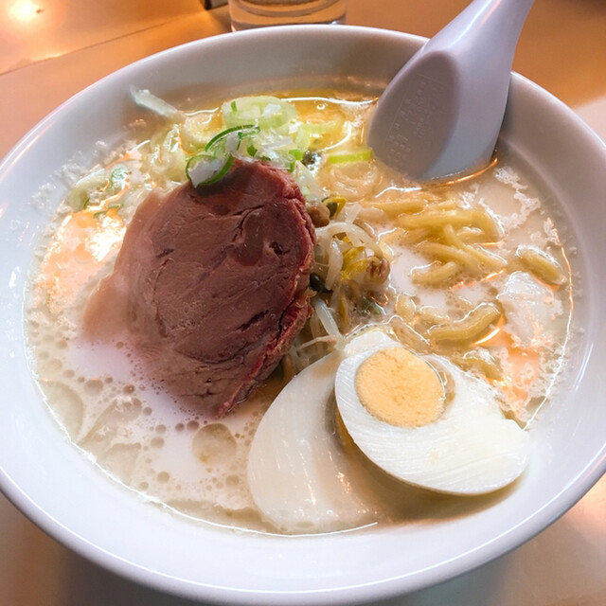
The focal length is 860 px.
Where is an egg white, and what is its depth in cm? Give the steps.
Pixel: (439, 442)
Edge pixels: (339, 408), (525, 461)
Size in the image = sqrt((525 - 339)^2 + (461 - 408)^2) = 193 px
Real size ≈ 5.1 cm
Depth = focal length * real size / size in the image = 860 * 5.1 / 193 = 22.7 cm
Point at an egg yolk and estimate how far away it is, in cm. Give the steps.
Pixel: (400, 388)
Edge pixels: (360, 365), (441, 412)
Size in the image = sqrt((441 - 360)^2 + (412 - 365)^2) = 94 px
Real size ≈ 2.6 cm
Depth = focal length * real size / size in the image = 860 * 2.6 / 94 = 23.8 cm
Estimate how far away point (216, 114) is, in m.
0.33
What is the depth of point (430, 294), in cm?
27.3
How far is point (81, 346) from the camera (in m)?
0.26
